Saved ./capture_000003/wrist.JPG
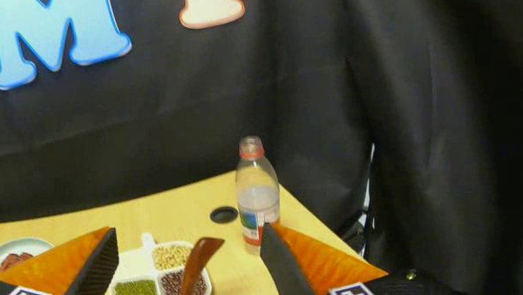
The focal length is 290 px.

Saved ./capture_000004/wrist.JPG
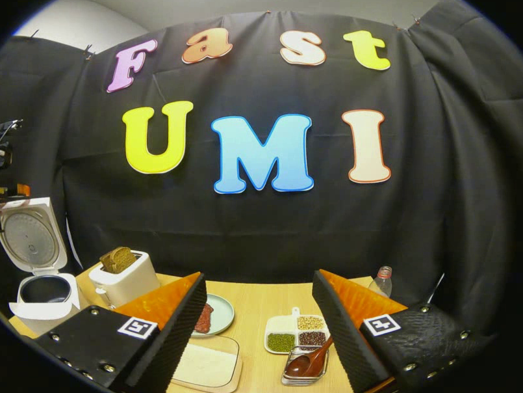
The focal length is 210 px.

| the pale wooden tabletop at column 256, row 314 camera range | 50.3 centimeters |
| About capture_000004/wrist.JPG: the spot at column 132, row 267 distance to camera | 48.4 centimeters |
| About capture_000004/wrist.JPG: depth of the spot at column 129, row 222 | 75.0 centimeters |
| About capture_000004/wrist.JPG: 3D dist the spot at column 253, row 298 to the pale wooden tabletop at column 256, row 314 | 8.6 centimeters |
